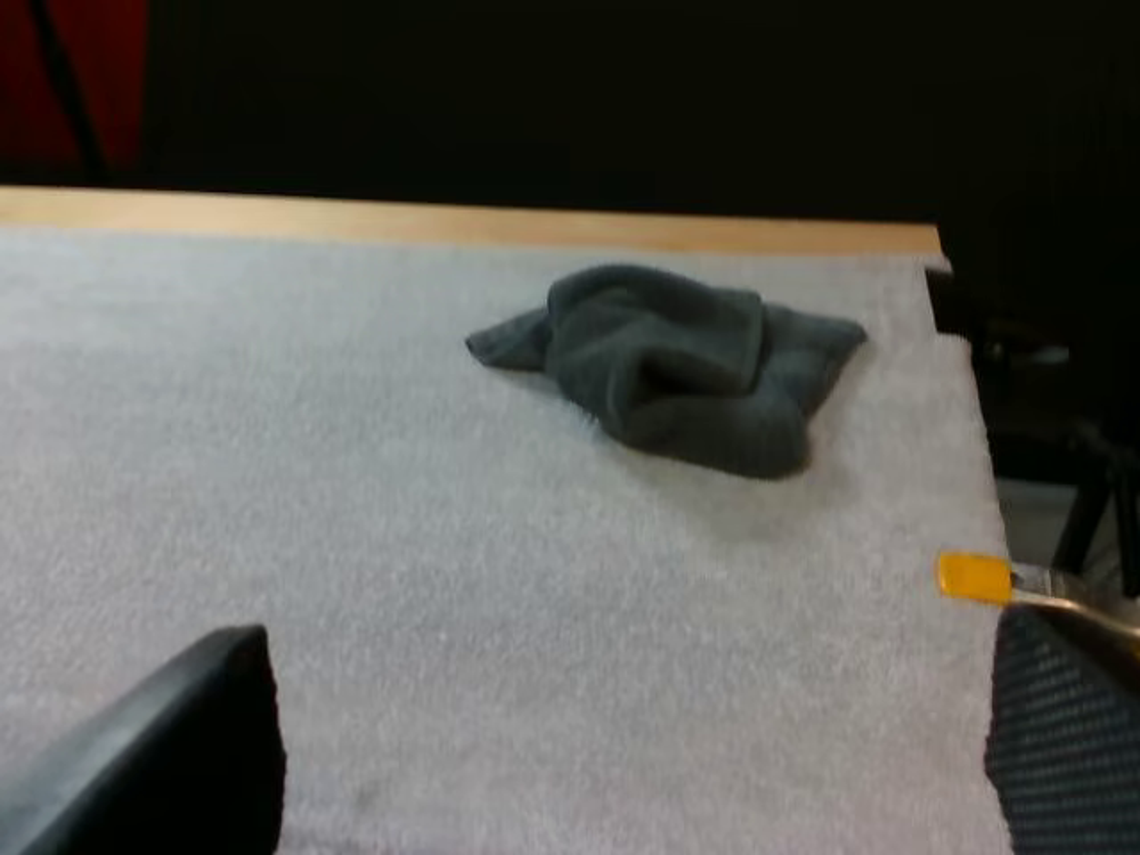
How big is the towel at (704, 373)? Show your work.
Real size ≈ 21.1 cm
Opposite edges: (502, 323), (822, 402)
Apparent size = √((822 − 502)² + (402 − 323)²) = 330 px
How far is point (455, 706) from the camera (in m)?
0.50
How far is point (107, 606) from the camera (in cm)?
54.8
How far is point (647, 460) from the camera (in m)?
0.62
